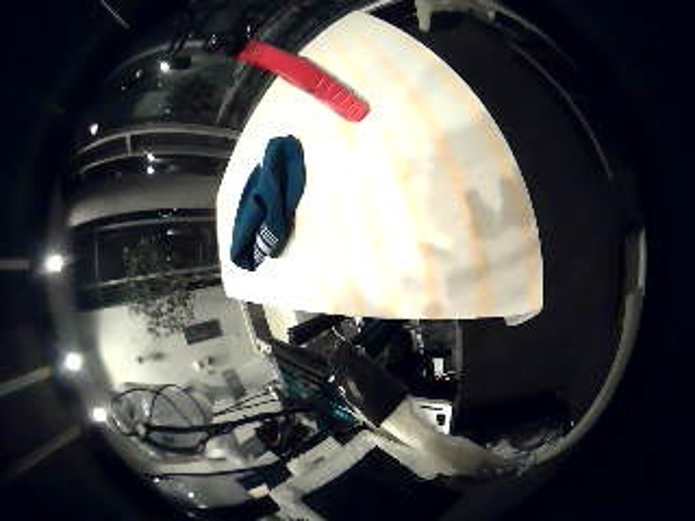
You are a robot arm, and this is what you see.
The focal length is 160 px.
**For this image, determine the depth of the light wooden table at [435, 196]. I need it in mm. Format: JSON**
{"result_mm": 183}

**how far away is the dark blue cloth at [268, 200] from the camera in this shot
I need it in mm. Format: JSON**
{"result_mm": 326}

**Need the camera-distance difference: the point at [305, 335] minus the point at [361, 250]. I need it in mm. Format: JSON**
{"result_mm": 192}

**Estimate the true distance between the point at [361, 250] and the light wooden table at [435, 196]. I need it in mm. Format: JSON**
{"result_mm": 137}

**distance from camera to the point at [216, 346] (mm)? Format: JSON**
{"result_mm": 2335}

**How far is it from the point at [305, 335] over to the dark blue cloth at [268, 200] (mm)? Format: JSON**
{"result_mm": 384}

